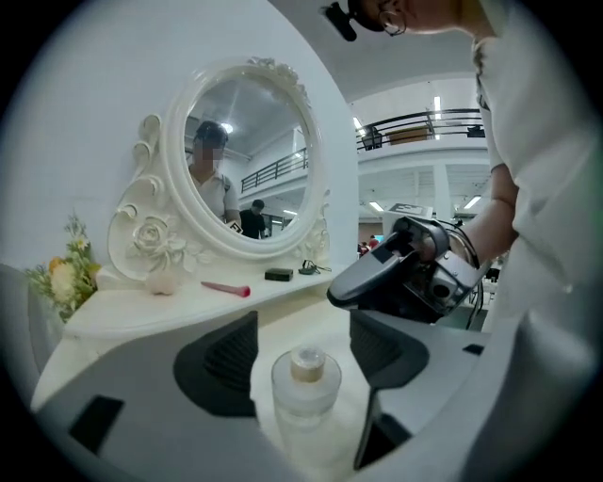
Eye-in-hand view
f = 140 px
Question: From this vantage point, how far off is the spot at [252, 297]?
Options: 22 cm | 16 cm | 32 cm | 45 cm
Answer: 22 cm

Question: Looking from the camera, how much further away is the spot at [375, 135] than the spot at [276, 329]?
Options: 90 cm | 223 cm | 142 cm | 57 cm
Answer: 223 cm

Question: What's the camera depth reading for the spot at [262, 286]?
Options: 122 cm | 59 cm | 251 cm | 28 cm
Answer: 28 cm

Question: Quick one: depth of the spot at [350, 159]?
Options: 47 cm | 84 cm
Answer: 84 cm

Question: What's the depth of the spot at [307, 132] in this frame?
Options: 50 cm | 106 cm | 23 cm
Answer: 50 cm

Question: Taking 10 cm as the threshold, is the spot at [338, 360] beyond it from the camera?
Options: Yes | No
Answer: Yes

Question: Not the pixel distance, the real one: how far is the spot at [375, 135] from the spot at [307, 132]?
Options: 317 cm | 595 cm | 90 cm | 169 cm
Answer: 317 cm

